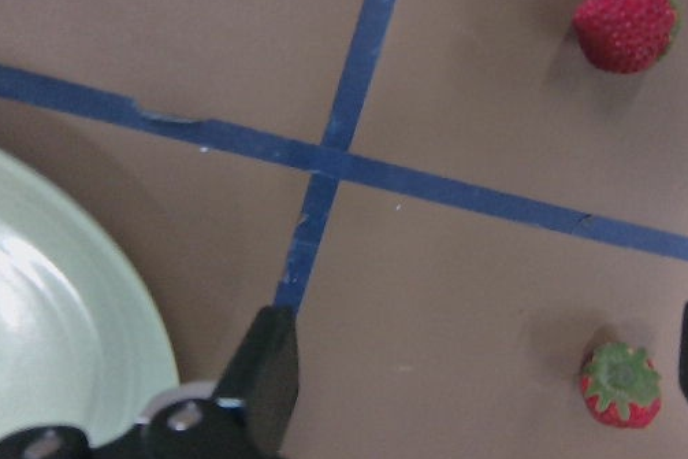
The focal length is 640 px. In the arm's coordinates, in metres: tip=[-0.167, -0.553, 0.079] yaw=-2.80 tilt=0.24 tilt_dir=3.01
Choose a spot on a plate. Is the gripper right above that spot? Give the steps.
Plate: pixel (81, 348)
Spot straight below the gripper: (431, 210)
Offset right in the image ≈ -0.121 m
Offset up in the image ≈ -0.036 m
Image right, in the arm's axes = (cos(yaw), sin(yaw)) = (cos(-2.80), sin(-2.80)) = (-0.942, -0.335)
Image up, in the arm's axes = (-sin(yaw), cos(yaw)) = (0.335, -0.942)
Move = offset right · image right + offset up · image up = -0.121 · (-0.942, -0.335) + (-0.036) · (0.335, -0.942) = (0.102, 0.074) m
New position = tip + move = (-0.167, -0.553) + (0.102, 0.074) = (-0.065, -0.479) m
Length of the move = √(0.102² + 0.074²) = 0.126 m
Lined up (within 0.02 m)? 0.126 ≥ 0.02, so no
